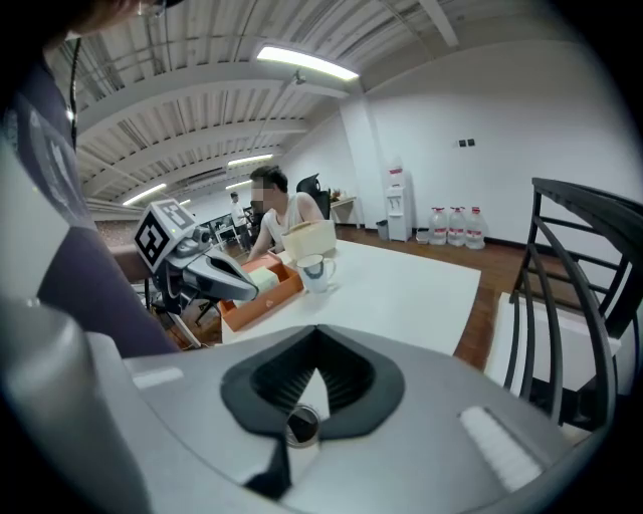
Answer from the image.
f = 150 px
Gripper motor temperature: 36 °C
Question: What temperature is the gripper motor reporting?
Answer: The gripper motor is reporting 36 °C.

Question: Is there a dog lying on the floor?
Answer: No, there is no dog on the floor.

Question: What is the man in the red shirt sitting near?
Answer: His top is white, not red; he's by the white table.

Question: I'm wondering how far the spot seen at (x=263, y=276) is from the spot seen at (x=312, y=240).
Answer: The distance is about 0.24 metres.

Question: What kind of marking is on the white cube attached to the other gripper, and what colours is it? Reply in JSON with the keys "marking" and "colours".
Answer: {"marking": "square fiducial marker", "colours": ["black", "white"]}

